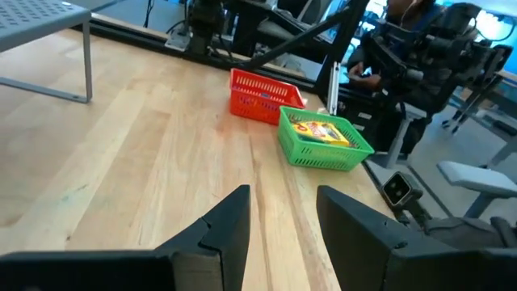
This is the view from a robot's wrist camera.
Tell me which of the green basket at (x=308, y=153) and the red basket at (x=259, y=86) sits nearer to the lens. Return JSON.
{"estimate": "green basket"}

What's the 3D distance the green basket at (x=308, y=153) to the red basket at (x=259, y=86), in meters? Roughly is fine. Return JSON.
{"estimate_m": 0.23}

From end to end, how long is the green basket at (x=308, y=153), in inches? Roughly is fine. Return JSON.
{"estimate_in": 7}

